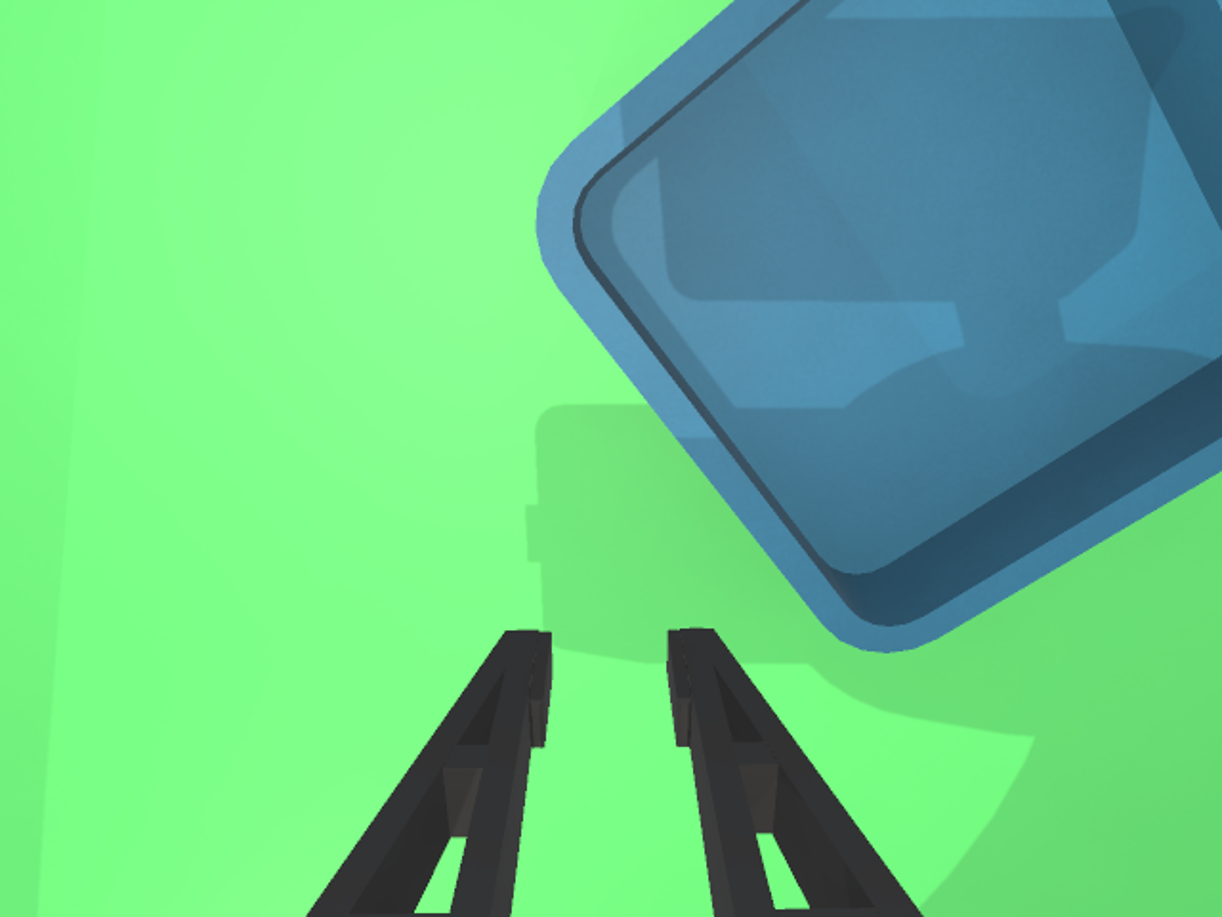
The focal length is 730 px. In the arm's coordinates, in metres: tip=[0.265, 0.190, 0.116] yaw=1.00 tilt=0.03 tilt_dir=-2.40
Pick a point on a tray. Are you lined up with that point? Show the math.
Tray: pixel (915, 283)
Where the gripper would land: (615, 504)
Gap right in the image ≈ 0.050 m
Gap up in the image ≈ 0.042 m
Image right, in the arm's axes = (cos(yaw), sin(yaw)) = (cos(1.00), sin(1.00)) = (0.540, 0.841)
Image up, in the arm's axes = (-sin(yaw), cos(yaw)) = (-0.841, 0.540)
Move = gap right × image right + gap up × image up = 0.050 × (0.540, 0.841) + 0.042 × (-0.841, 0.540) = (-0.008, 0.065) m
Goal = tip + move = (0.265, 0.190) + (-0.008, 0.065) = (0.257, 0.255) m
Distance to move = √((-0.008)² + 0.065²) = 0.065 m
Lined up (within 0.02 m)? 0.065 ≥ 0.02, so no
